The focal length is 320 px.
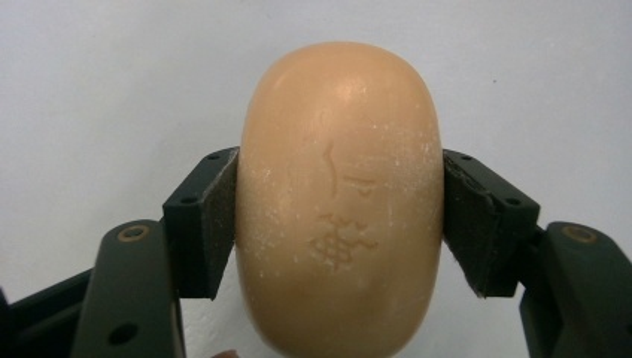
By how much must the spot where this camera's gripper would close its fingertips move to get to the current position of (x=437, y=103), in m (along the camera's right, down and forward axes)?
(0.059, -0.035, 0.062)

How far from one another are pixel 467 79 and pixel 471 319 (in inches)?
4.84

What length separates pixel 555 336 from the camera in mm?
64

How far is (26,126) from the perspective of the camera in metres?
0.160

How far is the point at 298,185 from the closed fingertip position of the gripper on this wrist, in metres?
0.031

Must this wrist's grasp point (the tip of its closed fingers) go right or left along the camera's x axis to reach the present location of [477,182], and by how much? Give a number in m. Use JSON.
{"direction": "right", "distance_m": 0.037}

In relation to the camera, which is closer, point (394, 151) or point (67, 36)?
point (394, 151)

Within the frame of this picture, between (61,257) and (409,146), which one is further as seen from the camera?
(61,257)

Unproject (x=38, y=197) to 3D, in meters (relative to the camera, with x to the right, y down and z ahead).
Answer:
(-0.135, 0.009, 0.156)

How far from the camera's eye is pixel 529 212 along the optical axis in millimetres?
71

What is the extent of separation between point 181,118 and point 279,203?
0.359 ft

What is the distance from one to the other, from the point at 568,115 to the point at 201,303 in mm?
212

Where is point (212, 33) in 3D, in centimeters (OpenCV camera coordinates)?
(-5.5, -7.7, 17.0)

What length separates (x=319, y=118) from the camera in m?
0.080

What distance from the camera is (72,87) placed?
163 mm

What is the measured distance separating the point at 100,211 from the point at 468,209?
0.531ft

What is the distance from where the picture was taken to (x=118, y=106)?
0.535ft

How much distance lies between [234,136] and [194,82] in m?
0.036

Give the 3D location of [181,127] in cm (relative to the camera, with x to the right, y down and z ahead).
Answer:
(-6.8, -2.6, 16.3)

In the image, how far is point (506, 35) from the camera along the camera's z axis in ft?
0.579

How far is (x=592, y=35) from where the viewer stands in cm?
17.8

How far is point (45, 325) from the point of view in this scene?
63 millimetres

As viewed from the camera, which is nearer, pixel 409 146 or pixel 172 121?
pixel 409 146

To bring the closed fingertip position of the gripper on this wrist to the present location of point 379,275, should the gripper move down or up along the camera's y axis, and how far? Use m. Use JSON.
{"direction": "down", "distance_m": 0.028}
